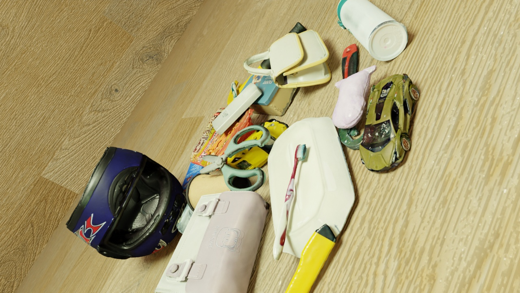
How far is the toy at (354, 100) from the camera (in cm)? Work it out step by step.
Edge pixels: (364, 69), (347, 128)
Actual size across the line of sight ≈ 10.1 cm
Size in pixels = √((364 − 347)² + (128 − 69)²) = 61 px
Focal length ≈ 370 px
Distance = focal length × actual size ÷ size in pixels = 370 × 10.1 ÷ 61 = 61.3 cm
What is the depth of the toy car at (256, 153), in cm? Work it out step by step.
Edge pixels: (281, 121), (239, 169)
Actual size across the line of sight ≈ 12.8 cm
Size in pixels = √((281 − 239)² + (169 − 121)²) = 64 px
Distance = focal length × actual size ÷ size in pixels = 370 × 12.8 ÷ 64 = 74.0 cm
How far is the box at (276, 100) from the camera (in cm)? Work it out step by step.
Edge pixels: (244, 85), (297, 90)
Actual size across the line of sight ≈ 12.5 cm
Size in pixels = √((297 − 244)² + (90 − 85)²) = 53 px
Distance = focal length × actual size ÷ size in pixels = 370 × 12.5 ÷ 53 = 87.3 cm
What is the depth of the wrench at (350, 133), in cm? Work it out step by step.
Edge pixels: (347, 46), (351, 149)
Actual size across the line of sight ≈ 18.2 cm
Size in pixels = √((351 − 347)² + (149 − 46)²) = 103 px
Distance = focal length × actual size ÷ size in pixels = 370 × 18.2 ÷ 103 = 65.4 cm
